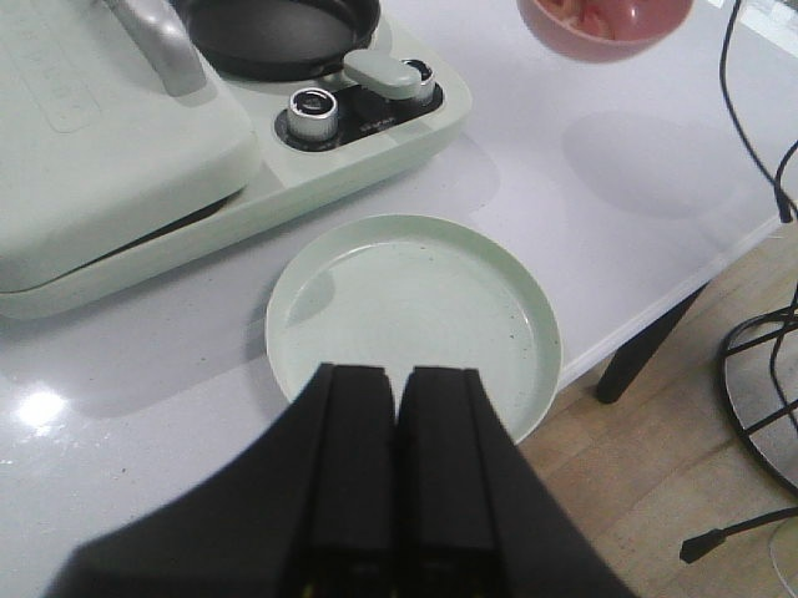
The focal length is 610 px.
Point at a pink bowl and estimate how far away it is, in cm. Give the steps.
Position in the image: (636, 24)
Edge pixels: (531, 31), (672, 31)
Apparent span = 672 − 531 = 141 px
Actual span ≈ 10.0 cm
Distance = focal length × actual span ÷ apparent span = 610 × 10.0 ÷ 141 = 43.3 cm
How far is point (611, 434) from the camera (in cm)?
125.1
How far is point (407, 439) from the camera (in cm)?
9.4
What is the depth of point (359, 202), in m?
0.47
